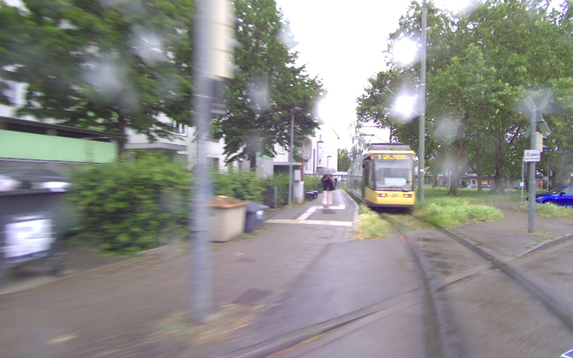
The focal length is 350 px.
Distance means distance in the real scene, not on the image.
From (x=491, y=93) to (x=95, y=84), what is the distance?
67.8ft

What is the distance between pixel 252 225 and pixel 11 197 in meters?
5.45

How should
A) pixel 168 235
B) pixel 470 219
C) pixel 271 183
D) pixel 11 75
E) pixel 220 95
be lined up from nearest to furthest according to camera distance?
pixel 220 95 → pixel 168 235 → pixel 11 75 → pixel 470 219 → pixel 271 183

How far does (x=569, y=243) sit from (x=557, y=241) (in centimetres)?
48

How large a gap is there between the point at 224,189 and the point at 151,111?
3409 millimetres

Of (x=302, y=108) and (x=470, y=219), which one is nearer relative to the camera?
(x=470, y=219)

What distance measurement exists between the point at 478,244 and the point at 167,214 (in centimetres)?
708

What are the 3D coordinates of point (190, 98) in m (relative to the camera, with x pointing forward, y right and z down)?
(10.08, -2.74, -2.21)

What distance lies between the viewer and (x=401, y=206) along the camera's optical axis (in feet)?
54.4

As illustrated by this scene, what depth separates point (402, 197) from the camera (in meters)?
16.1

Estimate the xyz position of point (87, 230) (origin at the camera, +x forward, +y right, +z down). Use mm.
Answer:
(6751, -3796, 947)

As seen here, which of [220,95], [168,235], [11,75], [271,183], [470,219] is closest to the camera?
[220,95]

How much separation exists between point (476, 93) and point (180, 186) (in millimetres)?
20557

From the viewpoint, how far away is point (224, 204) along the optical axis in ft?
24.5

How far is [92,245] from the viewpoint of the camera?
6.80 meters

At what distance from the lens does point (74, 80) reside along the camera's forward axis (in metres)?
7.27

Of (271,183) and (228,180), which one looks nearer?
(228,180)

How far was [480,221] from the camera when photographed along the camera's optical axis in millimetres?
12742

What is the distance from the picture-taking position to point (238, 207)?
8.11 m

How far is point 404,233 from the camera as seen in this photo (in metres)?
10.1

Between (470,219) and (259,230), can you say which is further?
(470,219)

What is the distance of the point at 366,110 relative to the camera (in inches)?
1076

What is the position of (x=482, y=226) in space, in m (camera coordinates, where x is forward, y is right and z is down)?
(11.47, 6.39, 1.48)
